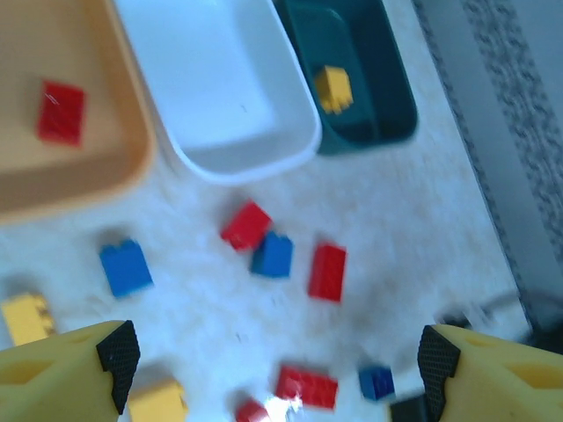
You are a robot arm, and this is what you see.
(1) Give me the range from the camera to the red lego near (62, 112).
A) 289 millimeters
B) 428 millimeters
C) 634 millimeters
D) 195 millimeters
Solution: A) 289 millimeters
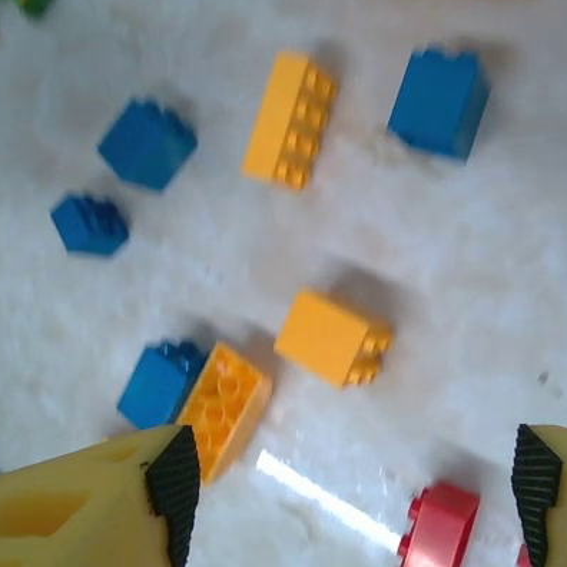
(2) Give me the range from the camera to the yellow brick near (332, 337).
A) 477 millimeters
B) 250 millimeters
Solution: B) 250 millimeters
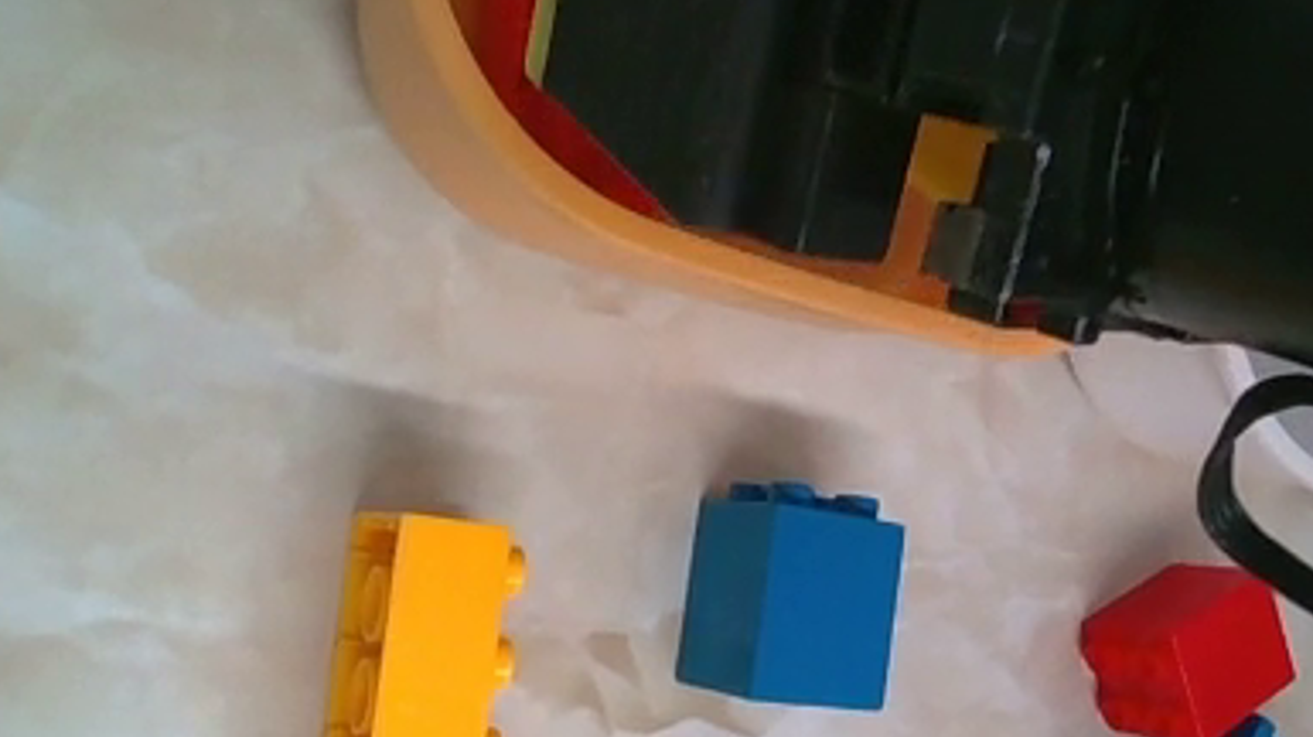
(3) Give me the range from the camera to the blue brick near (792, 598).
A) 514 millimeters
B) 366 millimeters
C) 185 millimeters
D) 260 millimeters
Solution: D) 260 millimeters
